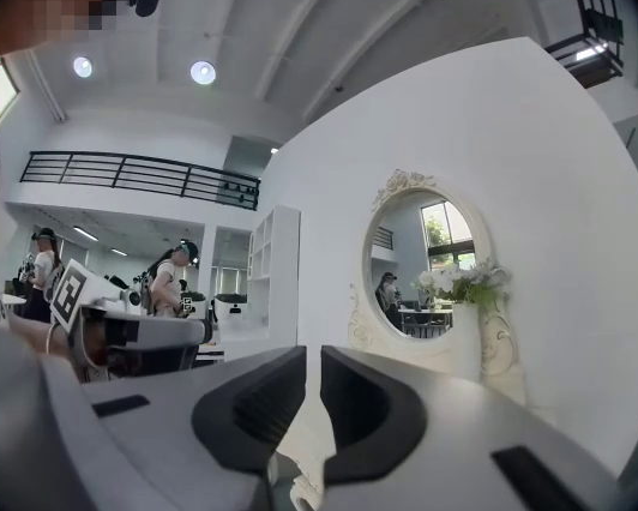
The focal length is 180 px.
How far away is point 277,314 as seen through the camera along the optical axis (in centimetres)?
142.6

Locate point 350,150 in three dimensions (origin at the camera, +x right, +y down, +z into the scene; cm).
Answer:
(20.9, -67.8, 106.9)

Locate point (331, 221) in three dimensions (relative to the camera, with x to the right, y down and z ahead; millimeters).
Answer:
(82, -222, 1160)

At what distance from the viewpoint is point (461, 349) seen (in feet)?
1.271

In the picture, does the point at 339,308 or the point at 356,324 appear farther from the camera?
the point at 339,308

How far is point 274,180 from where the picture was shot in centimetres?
277.9

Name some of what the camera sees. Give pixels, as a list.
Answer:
- mirror (429, 264)

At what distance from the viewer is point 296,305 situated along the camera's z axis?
1526mm

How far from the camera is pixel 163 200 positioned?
2.831 m

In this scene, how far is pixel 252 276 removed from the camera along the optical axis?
2053mm

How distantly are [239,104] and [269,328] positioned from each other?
5.905 metres

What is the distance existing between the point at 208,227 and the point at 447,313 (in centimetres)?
385.7

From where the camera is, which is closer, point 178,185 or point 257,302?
point 257,302

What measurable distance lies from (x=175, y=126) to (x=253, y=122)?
2.102 meters

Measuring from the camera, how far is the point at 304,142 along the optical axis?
1.883 m

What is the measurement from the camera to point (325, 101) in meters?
4.264

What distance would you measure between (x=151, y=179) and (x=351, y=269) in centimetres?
458.5

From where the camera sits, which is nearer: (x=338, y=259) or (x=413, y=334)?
(x=413, y=334)
